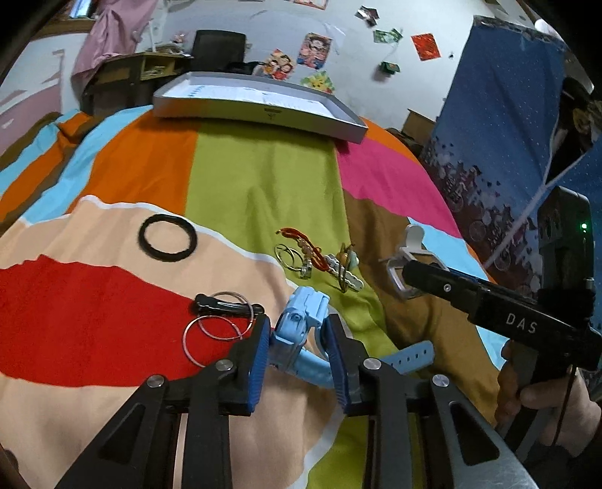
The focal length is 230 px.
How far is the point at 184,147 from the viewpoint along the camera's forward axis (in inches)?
9.85

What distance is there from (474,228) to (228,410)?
1127mm

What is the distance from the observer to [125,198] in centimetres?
19.4

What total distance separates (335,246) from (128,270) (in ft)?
0.756

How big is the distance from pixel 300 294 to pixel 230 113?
284 mm

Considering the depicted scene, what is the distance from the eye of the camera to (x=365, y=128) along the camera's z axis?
0.319m

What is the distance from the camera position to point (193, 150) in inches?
9.94

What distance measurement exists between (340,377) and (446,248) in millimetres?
380

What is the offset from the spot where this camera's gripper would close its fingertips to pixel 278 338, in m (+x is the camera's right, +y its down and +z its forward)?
(-0.009, 0.002, -0.024)

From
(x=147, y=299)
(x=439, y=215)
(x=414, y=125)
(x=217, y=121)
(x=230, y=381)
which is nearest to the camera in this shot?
(x=230, y=381)

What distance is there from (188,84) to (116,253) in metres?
0.423

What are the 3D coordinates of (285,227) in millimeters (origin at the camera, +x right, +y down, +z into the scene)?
(-14, -42, 273)

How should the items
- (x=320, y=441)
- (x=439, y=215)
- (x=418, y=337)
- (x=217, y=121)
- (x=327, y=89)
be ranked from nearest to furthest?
(x=320, y=441), (x=418, y=337), (x=217, y=121), (x=439, y=215), (x=327, y=89)

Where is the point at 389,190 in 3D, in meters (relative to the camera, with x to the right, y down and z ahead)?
(0.166, -0.129, 0.379)

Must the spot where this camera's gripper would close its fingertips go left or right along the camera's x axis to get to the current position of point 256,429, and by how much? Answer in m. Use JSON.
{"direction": "left", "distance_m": 0.027}

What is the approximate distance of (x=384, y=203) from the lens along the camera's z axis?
35.9 centimetres

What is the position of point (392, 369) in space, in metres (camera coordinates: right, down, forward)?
(0.034, 0.039, 0.072)

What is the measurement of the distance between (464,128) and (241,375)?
4.369ft

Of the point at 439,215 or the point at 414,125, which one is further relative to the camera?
the point at 414,125

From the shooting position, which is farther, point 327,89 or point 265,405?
point 327,89

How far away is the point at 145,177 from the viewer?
21.3cm

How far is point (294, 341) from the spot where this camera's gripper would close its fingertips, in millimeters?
25

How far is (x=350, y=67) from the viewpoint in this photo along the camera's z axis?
156.9 centimetres

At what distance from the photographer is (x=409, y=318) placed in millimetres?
223

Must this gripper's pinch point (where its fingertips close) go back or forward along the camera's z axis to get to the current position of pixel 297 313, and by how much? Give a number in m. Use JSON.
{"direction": "back", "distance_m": 0.022}

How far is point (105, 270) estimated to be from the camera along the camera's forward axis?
5.67 inches

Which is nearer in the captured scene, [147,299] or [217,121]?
[147,299]
